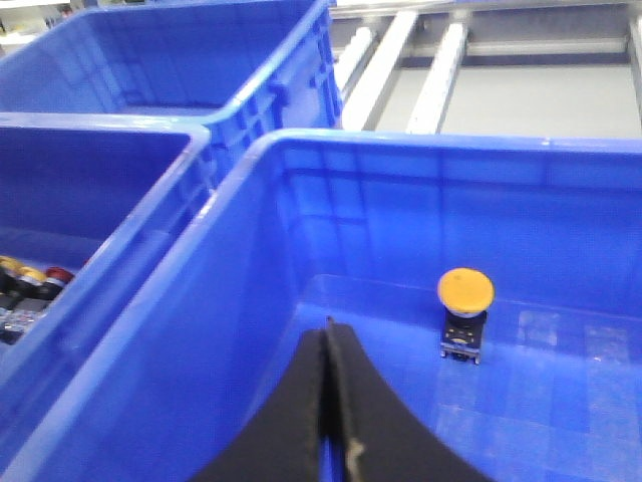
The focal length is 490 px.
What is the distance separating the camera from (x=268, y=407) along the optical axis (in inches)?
3.17

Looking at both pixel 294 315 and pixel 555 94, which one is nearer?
pixel 294 315

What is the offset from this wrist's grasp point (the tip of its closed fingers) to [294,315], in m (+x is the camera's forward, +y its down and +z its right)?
(0.344, 0.048, -0.025)

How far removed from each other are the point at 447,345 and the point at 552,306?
10.1 centimetres

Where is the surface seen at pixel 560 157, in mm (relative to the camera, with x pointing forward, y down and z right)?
(324, -47, 158)

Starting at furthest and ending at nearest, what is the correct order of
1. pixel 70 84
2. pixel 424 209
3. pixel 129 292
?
pixel 70 84
pixel 424 209
pixel 129 292

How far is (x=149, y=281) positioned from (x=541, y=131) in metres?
0.62

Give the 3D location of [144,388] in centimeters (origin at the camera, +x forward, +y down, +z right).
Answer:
(28.0, 8.9, -9.7)

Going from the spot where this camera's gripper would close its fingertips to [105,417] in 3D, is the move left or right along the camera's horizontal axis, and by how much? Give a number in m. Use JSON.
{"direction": "left", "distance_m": 0.111}

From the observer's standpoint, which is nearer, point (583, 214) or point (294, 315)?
point (583, 214)

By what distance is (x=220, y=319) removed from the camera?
0.35 metres

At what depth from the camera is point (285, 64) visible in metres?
0.53

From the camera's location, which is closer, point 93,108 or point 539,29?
point 93,108

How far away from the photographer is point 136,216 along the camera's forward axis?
1.122 feet

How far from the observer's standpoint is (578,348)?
389 millimetres

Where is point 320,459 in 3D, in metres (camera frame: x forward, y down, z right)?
(0.069, 0.032, 0.000)

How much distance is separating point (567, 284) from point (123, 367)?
0.33 metres

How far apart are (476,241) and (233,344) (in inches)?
8.13

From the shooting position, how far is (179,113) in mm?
816

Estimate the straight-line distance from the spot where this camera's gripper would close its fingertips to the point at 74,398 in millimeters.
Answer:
181

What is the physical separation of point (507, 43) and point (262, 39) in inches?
19.42

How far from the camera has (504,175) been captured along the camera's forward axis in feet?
1.14

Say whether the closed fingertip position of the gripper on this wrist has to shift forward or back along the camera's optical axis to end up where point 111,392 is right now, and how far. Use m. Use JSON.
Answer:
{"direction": "forward", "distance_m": 0.139}

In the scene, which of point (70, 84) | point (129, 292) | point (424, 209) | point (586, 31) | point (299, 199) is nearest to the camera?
point (129, 292)

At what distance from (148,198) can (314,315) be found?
18.7 cm

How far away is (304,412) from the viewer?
0.08 meters

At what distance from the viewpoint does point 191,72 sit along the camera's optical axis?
2.548ft
